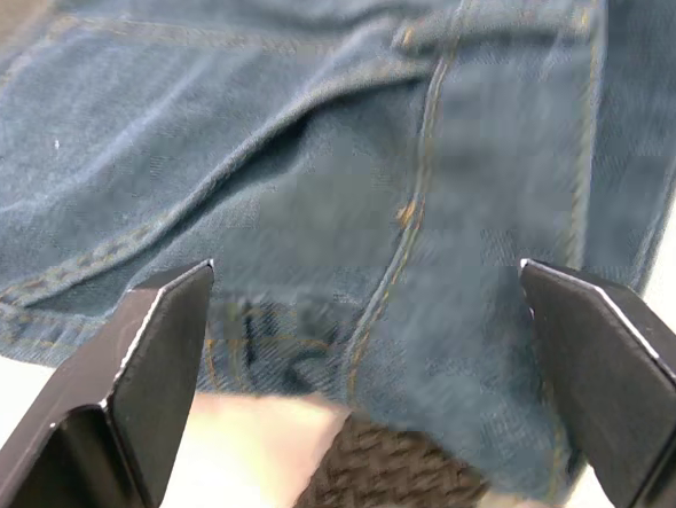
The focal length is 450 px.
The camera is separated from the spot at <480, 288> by 105mm.
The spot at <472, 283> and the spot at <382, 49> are 85mm apart.
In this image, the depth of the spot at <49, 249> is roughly 144mm.
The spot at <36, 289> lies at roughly 136mm from the camera.
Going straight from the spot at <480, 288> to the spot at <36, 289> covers 129mm.
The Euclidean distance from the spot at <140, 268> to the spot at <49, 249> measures 36mm.
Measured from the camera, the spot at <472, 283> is 106mm away.
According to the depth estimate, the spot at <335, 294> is 112mm from the camera.
